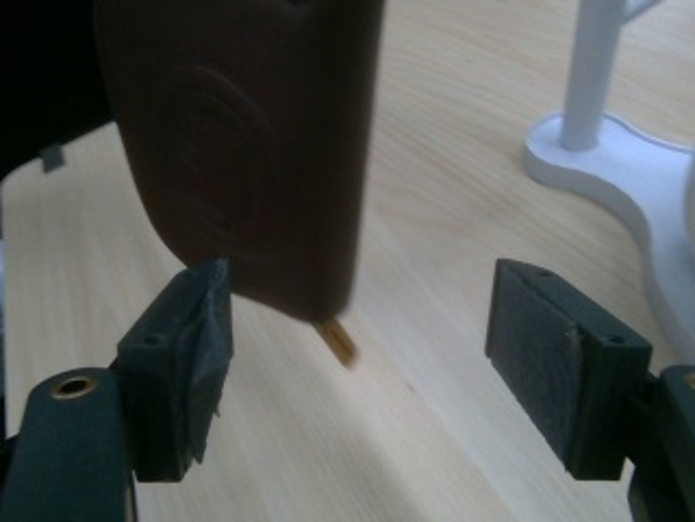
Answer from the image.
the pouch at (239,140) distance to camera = 12.3 cm.
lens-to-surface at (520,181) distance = 28.5 cm.
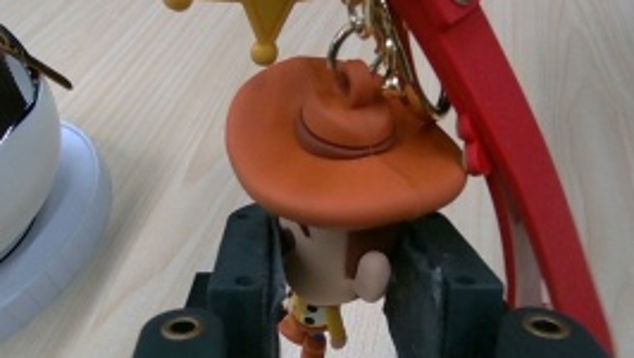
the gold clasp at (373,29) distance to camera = 7.3 cm.
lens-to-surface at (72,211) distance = 23.2 cm.
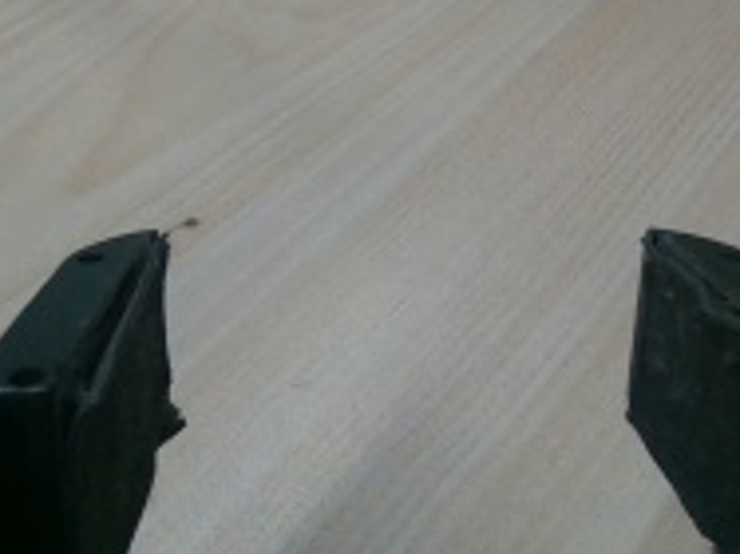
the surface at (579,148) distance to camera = 20.1 cm.
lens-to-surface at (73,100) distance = 20.1 cm.
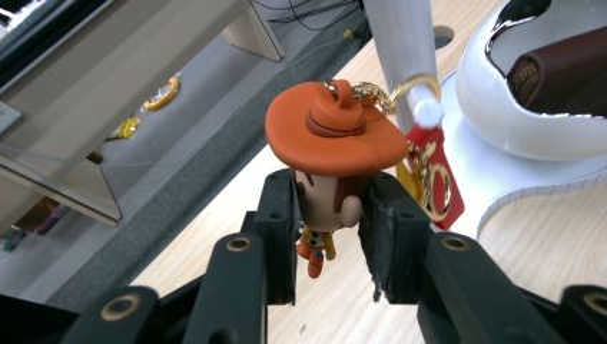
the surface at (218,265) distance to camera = 6.2 cm.
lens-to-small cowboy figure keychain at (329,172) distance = 7.5 cm.
